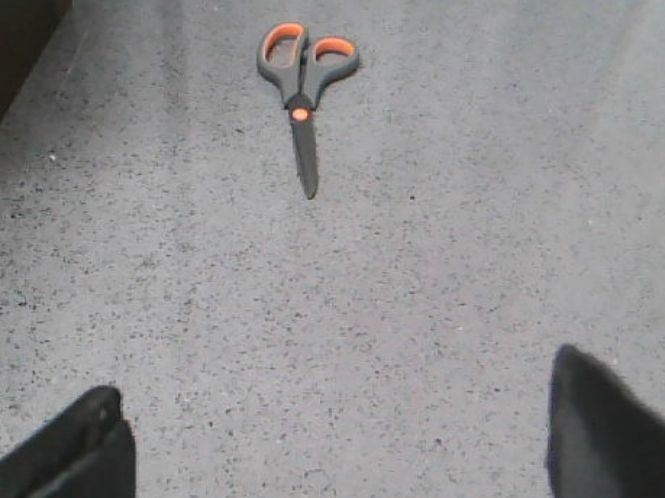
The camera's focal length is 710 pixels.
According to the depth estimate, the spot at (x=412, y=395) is 34.4 cm from the camera.
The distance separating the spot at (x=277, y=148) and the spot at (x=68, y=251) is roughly 15.2 cm.
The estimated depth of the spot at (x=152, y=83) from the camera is 50.4 cm.
